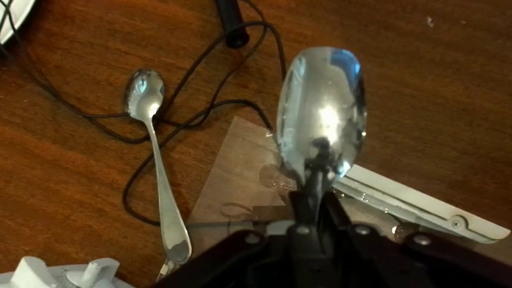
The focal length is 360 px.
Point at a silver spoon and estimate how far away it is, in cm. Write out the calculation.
Position in the image: (145, 86)
Edge pixels: (140, 69), (172, 261)
Apparent span = √((172 − 140)² + (261 − 69)²) = 195 px
True span ≈ 18.9 cm
Depth = focal length × true span / apparent span = 360 × 18.9 / 195 = 34.9 cm
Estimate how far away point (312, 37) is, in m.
0.358
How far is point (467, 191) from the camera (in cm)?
32.6
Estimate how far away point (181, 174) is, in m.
0.343
